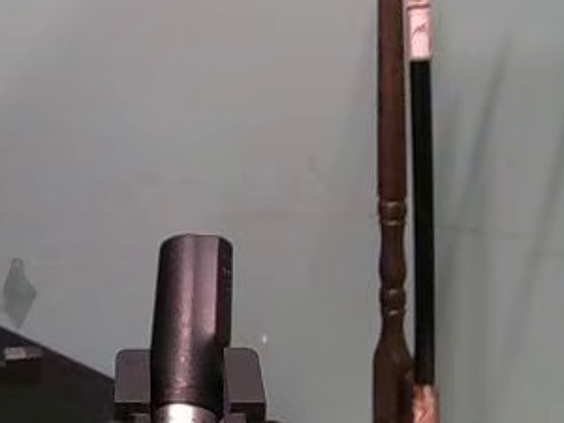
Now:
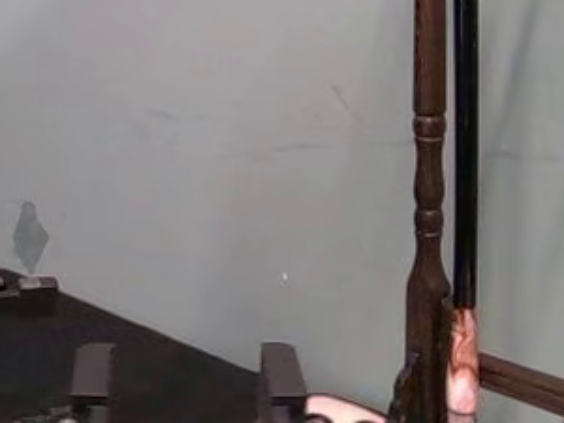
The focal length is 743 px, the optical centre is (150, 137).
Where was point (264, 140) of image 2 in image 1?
[244, 207]
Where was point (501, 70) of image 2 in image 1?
[464, 150]
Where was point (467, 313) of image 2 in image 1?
[426, 388]
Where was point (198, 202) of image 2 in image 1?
hidden
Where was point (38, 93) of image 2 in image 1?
[28, 153]
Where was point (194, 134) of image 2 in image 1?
[178, 199]
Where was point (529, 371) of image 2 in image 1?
out of view
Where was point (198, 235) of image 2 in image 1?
hidden
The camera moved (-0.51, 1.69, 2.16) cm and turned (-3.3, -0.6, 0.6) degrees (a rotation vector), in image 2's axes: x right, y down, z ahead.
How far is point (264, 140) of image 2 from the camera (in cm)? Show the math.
Same point in image 1: (244, 207)
Lens distortion: small
With the camera's turn undone = (244, 207) rotated by (3.3, 0.6, -0.6) degrees = (252, 163)
Shift in y = 163 − 140 = 23 px
Pixels from centre = 163 − 137 = 26 px
Depth = (focal length × move down − pixels from centre × move ahead) ÷ shift = (743 × 1.69 − 26 × 2.16) ÷ 23 = (1255.67 − 56.16) ÷ 23 = 1199.51 ÷ 23 = 52.2 cm
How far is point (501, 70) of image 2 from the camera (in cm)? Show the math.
Same point in image 1: (464, 150)
Lens distortion: small
With the camera's turn undone = (464, 150) rotated by (3.3, 0.6, -0.6) degrees = (473, 104)
Shift in y = 104 − 70 = 34 px
Pixels from centre = 104 − 137 = -33 px
Depth = (focal length × move down − pixels from centre × move ahead) ÷ shift = (743 × 1.69 − (-33) × 2.16) ÷ 34 = (1255.67 − (-71.28)) ÷ 34 = 1326.95 ÷ 34 = 39.0 cm
